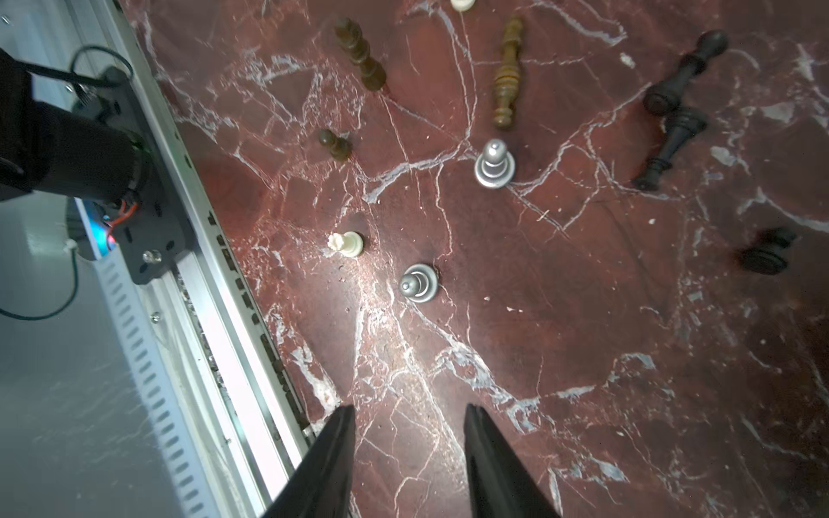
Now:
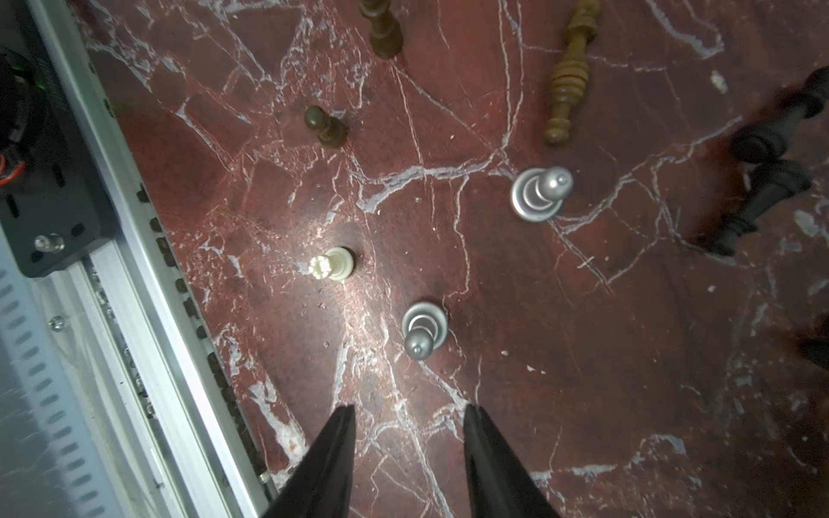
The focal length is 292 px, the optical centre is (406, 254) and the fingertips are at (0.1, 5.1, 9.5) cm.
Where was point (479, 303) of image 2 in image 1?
[462, 261]
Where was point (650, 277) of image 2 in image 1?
[598, 219]
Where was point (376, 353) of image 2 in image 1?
[386, 312]
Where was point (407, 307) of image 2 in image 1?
[404, 271]
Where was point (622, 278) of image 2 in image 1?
[575, 224]
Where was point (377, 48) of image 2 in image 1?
[367, 84]
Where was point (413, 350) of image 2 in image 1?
[410, 303]
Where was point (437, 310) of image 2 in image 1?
[428, 269]
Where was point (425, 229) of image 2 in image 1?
[415, 209]
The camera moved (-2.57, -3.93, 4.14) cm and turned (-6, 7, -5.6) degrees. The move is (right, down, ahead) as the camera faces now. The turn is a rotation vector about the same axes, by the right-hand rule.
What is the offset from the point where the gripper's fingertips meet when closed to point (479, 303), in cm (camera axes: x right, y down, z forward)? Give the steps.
Match in image 1: (462, 261)
Lens distortion: small
Without the rotation = (462, 261) rotated by (6, -7, 5.6) degrees = (426, 234)
Shift in y = 234 - 303 = -69 px
Pixels from centre = 234 - 254 = -20 px
Depth = (focal length * move down - pixels from centre * move ahead) / shift = (292 * (-3.93) - (-20) * 4.14) / (-69) = (-1147.56 - (-82.8)) / (-69) = -1064.76 / (-69) = 15.4 cm
Right of the camera ≈ 3.8 cm
Down from the camera ≈ 2.4 cm
From the fingertips = (right, down, depth) - fingertips = (3.8, 2.4, 15.4) - (0.1, 5.1, 9.5) = (3.7, -2.7, 5.9) cm
Is that point where the fingertips would close? no
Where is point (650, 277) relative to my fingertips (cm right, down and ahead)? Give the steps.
Match in image 1: (598, 219)
Lens distortion: small
Without the rotation = (598, 219) rotated by (6, -7, 5.6) degrees = (556, 207)
Shift in x = 556 - 650 = -94 px
Pixels from centre = 556 - 406 = 150 px
Depth = (focal length * move right - pixels from centre * move ahead) / shift = (292 * (-2.57) - 150 * 4.14) / (-94) = (-750.44 - 621) / (-94) = -1371.44 / (-94) = 14.6 cm
Right of the camera = (x - centre x) * depth / focal length = (650 - 406) * 14.6 / 292 = 12.2 cm
Down from the camera = (y - centre y) * depth / focal length = (277 - 254) * 14.6 / 292 = 1.2 cm
From the fingertips = (right, down, depth) - fingertips = (12.2, 1.2, 14.6) - (0.1, 5.1, 9.5) = (12.1, -3.9, 5.1) cm
Is that point where the fingertips would close? no
